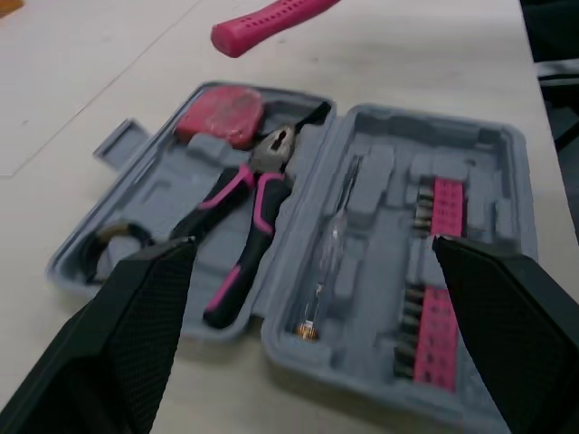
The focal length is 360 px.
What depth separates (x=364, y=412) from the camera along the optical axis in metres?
0.154

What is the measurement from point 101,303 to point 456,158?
0.782ft

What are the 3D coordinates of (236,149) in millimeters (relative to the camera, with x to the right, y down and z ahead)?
(-38, -49, 254)

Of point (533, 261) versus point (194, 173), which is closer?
point (533, 261)

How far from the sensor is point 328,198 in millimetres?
209

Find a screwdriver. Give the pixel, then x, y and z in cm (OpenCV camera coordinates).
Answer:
(325, 267), at (1.8, 2.5, 18.3)

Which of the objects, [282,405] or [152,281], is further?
[282,405]

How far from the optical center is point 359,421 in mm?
152

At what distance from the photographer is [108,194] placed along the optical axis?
0.215 m

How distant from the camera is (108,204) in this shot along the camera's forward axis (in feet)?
0.701

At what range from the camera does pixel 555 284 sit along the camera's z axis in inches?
2.59

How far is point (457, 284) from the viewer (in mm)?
90

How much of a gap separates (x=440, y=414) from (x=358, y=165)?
0.146m

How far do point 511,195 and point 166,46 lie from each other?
0.356 meters

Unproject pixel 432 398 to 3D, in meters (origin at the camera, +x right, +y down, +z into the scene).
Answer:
(0.056, 0.071, 0.139)

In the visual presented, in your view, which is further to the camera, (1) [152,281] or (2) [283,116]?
(2) [283,116]

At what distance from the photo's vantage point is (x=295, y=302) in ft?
0.562
